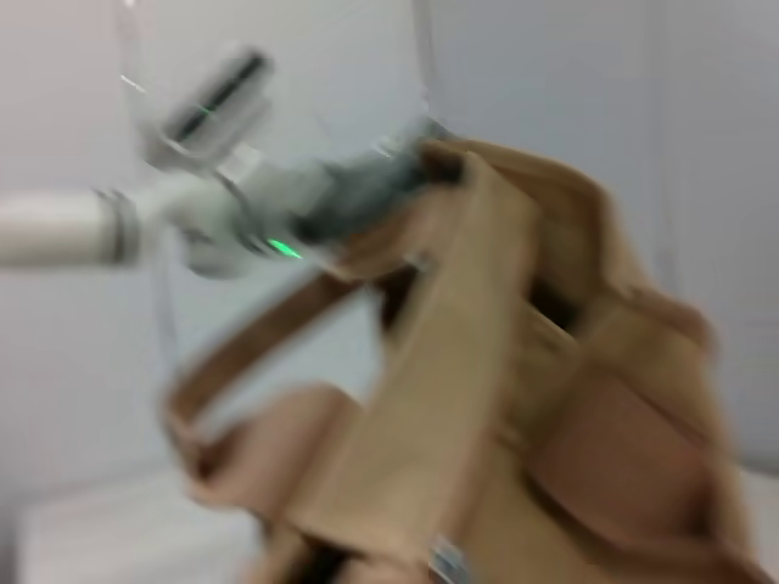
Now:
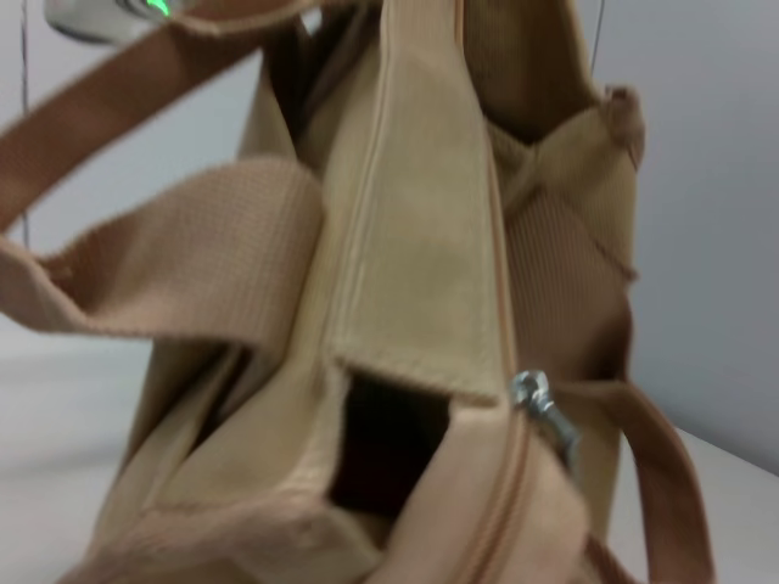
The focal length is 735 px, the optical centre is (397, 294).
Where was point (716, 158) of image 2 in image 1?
out of view
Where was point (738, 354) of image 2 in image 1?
out of view
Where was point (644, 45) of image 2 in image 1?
[704, 140]
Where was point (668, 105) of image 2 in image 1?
[743, 187]
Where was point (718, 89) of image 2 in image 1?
out of view
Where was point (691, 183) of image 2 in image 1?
out of view
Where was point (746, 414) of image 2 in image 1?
out of view
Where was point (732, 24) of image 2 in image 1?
out of view
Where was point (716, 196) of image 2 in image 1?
out of view
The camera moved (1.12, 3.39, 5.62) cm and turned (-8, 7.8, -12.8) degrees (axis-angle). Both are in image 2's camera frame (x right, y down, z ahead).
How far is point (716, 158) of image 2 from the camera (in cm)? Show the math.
Match in image 1: out of view, so can't triangulate
Depth by eye: about 63.5 cm
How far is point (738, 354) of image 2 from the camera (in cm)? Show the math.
Match in image 1: out of view, so can't triangulate
Depth by eye: about 65.3 cm
